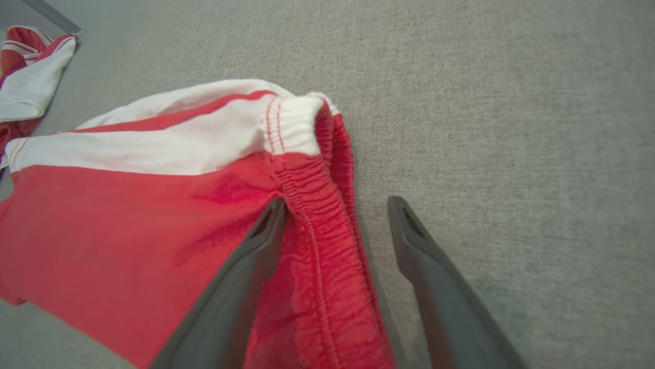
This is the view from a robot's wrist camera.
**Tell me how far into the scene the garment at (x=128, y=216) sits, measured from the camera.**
153 mm

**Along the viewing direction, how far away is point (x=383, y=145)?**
121 mm

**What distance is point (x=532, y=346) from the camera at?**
83 mm

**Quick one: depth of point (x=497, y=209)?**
98 mm

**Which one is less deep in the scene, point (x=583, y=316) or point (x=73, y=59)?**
Point (x=583, y=316)

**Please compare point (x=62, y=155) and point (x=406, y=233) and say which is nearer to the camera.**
Point (x=406, y=233)

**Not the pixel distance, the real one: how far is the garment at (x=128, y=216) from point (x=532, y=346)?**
209 mm

